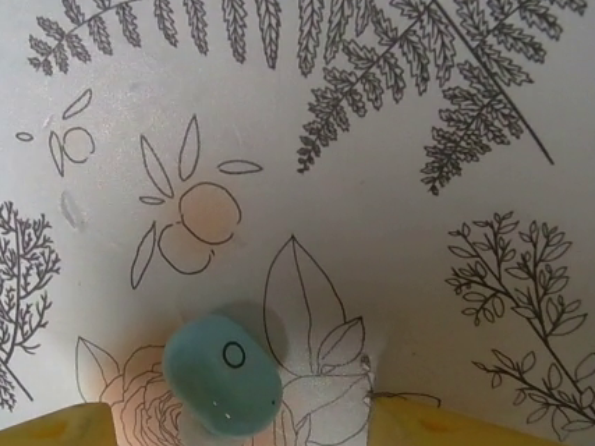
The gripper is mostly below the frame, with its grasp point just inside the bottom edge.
Input: What's the distance from the claw tips to the teal earbud near (220, 374) in millimeters? No need to be exact.
Output: 12
